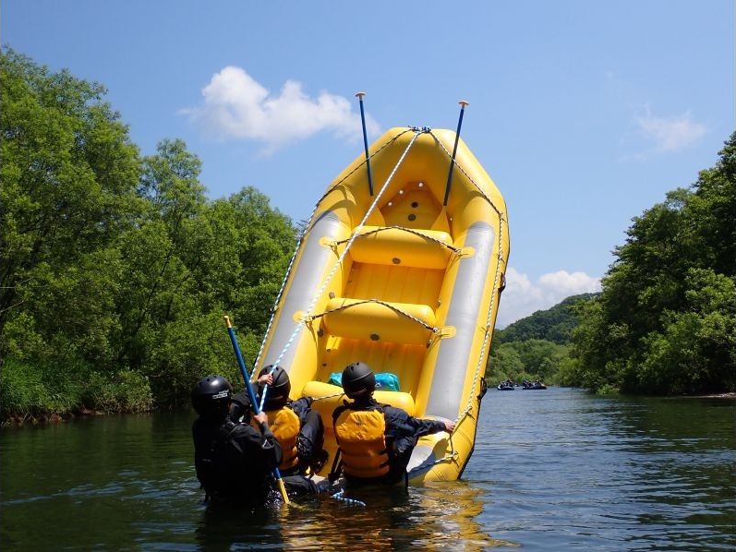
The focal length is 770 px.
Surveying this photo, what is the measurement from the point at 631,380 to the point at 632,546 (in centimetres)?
3149

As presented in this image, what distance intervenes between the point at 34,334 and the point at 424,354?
40.2 ft

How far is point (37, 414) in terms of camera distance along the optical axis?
1600 centimetres

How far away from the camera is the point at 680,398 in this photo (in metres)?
23.7

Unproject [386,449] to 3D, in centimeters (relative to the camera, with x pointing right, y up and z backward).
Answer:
(13, -117, -523)

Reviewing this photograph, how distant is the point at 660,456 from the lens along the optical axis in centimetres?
801

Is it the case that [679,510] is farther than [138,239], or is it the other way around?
[138,239]

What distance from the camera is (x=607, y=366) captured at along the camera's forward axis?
120 feet

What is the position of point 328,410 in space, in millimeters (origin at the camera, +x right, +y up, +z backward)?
(-312, -1054, -6047)

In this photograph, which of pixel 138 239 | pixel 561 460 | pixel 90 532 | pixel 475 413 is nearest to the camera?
pixel 90 532

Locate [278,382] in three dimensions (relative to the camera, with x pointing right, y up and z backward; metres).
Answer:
(-0.60, -0.71, -5.16)

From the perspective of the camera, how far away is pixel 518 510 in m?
5.05

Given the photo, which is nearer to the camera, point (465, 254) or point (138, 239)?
point (465, 254)

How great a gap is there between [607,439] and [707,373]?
17944mm

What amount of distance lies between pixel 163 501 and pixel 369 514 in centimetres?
172

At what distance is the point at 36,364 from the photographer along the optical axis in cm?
1685

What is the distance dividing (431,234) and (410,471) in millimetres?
2591

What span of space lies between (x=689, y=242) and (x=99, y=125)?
23339 millimetres

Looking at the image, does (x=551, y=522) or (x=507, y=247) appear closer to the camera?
(x=551, y=522)

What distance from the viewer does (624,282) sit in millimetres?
37914

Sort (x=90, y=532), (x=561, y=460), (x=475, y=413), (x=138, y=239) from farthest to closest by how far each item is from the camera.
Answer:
(x=138, y=239) → (x=561, y=460) → (x=475, y=413) → (x=90, y=532)

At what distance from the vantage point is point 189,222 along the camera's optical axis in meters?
25.4

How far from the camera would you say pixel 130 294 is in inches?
872
